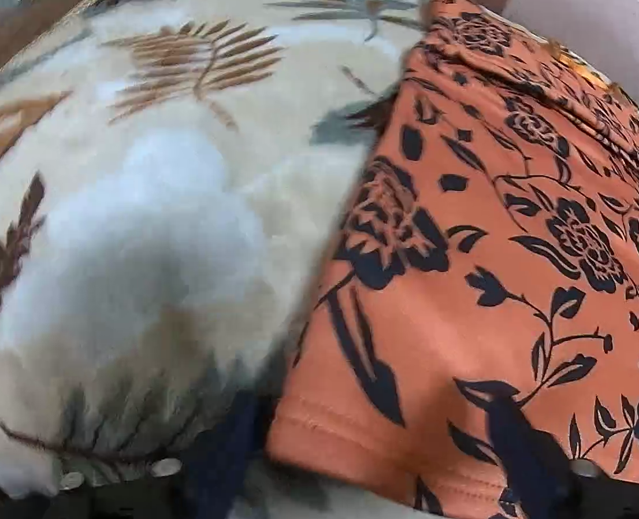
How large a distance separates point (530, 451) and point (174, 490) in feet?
0.281

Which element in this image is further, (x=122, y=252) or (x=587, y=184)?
(x=587, y=184)

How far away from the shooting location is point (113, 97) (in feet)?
0.562

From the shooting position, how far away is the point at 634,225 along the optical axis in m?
0.196

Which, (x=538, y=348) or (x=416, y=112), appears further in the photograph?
(x=416, y=112)

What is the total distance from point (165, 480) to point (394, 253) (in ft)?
0.364

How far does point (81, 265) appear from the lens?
0.394 feet

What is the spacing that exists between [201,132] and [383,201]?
0.092 m

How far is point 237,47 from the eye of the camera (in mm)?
213

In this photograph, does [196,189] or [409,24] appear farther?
[409,24]

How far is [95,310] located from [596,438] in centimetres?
22.5

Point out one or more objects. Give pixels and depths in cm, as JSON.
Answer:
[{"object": "leaf-patterned blanket", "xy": [142, 182], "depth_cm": 13.7}, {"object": "orange flowered garment", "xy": [535, 229], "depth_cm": 16.6}]

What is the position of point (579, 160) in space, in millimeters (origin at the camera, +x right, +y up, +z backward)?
(203, 88, -221)

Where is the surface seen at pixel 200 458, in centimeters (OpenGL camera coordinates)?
(-3.0, -4.6, -7.2)

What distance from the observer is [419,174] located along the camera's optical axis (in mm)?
164

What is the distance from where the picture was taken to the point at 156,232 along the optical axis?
0.419ft

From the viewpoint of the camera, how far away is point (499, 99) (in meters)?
0.232

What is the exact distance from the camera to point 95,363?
106mm
